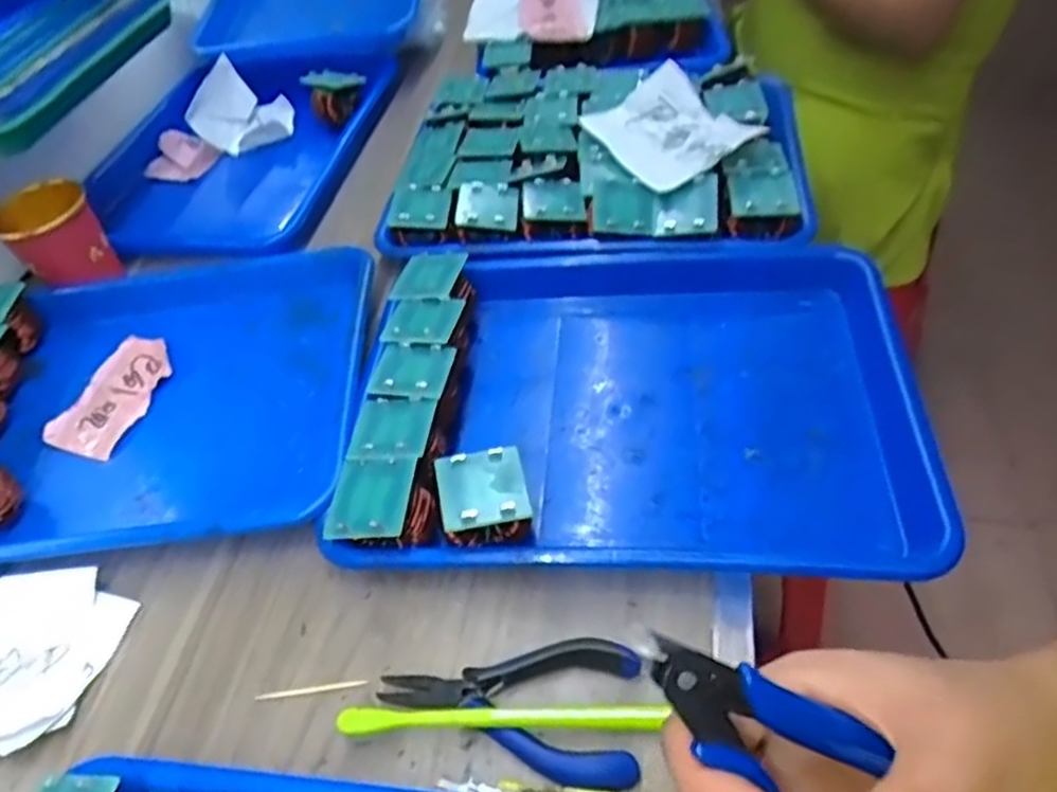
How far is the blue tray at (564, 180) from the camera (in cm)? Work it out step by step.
Edges: (378, 226), (814, 218)
Actual span ≈ 36.1 cm
Span in pixels = √((814 - 378)² + (226 - 218)²) = 436 px
Focal length ≈ 740 px
Depth = focal length · actual span / span in pixels = 740 · 36.1 / 436 = 61.3 cm
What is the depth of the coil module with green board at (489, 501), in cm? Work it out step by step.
Edges: (478, 451), (493, 541)
Actual span ≈ 4.9 cm
Span in pixels = √((493 - 478)² + (541 - 451)²) = 91 px
Depth = focal length · actual span / span in pixels = 740 · 4.9 / 91 = 39.8 cm
